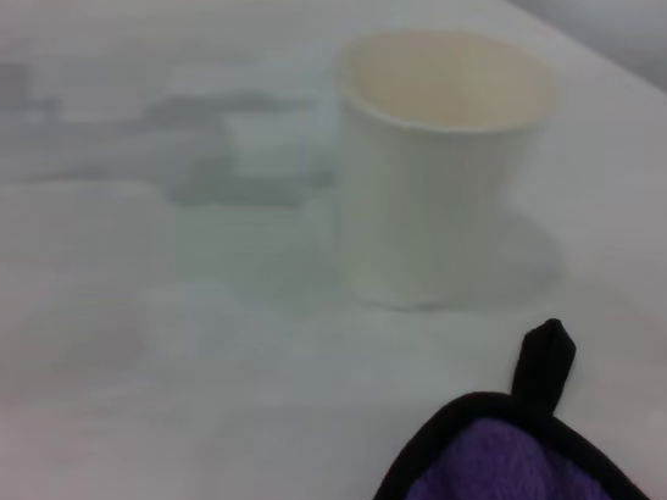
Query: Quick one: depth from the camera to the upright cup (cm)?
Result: About 25.0 centimeters
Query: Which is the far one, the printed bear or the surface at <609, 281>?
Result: Not in this picture
